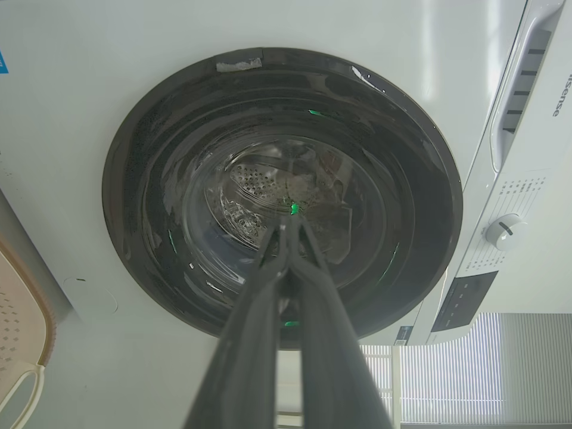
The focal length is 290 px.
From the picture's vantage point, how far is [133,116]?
337 millimetres

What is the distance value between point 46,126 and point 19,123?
4.2 centimetres

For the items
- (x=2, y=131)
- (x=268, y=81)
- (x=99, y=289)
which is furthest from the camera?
(x=99, y=289)

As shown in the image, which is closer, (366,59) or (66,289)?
(366,59)

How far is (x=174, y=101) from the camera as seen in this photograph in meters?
0.316

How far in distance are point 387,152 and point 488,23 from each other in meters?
0.163

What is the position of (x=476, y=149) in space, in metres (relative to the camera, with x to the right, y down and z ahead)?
(0.243, -0.083, 0.358)

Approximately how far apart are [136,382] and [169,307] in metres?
0.519

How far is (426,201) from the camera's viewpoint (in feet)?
1.195

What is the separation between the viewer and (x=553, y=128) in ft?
1.127

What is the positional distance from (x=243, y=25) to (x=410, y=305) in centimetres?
44.7

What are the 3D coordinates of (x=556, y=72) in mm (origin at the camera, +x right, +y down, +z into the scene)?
(308, -162, 303)

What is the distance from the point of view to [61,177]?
417 mm

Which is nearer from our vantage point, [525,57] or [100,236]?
[525,57]

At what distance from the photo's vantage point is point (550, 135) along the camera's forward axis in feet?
1.145

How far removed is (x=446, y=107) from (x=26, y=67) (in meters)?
0.502

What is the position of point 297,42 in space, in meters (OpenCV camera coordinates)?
(0.012, -0.181, 0.299)

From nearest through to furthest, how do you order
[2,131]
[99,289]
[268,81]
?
[268,81], [2,131], [99,289]

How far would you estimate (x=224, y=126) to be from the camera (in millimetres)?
336

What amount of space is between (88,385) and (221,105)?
2.282 feet

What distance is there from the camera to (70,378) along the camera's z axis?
1.945ft

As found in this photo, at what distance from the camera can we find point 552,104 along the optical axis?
325mm

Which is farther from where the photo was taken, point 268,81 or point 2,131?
point 2,131
